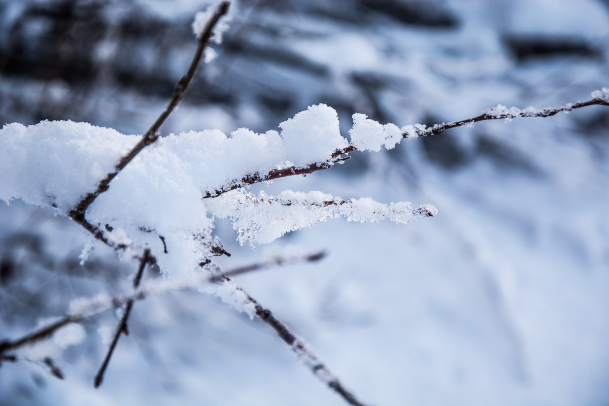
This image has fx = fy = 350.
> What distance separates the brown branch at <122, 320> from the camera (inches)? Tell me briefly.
Maybe 6 in.
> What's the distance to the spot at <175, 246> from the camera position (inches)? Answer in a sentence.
The depth is 6 in.
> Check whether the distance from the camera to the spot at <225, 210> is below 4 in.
nope
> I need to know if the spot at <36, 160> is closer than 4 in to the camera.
nope
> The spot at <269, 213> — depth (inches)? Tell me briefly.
Looks like 7 in.
